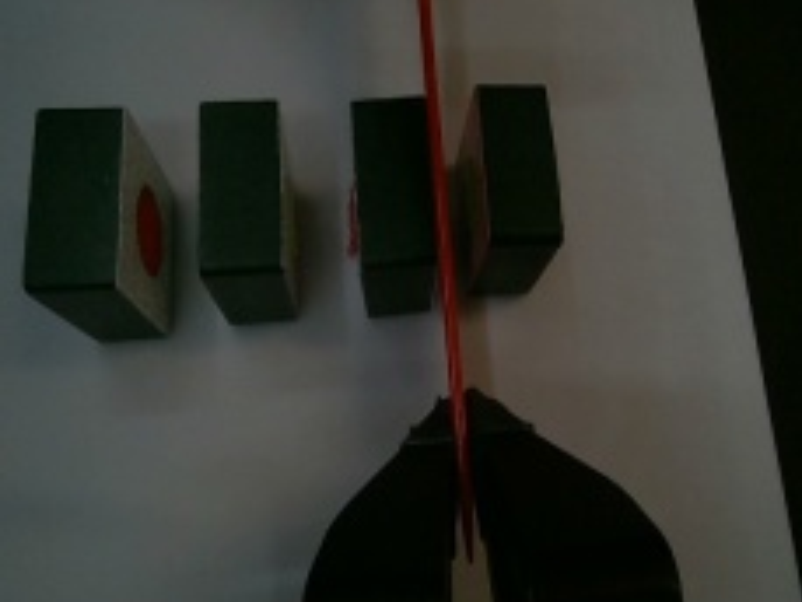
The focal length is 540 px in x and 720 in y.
Query: will need to grip the block @ column 99, row 208, how wide is it
(Unit: cm) Roughly is fine. Answer in JSON.
Result: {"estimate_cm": 4}
Query: What distance is the block @ column 99, row 208 from the camera at (cm)? Roughly is fine. Answer in JSON.
Result: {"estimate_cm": 11}
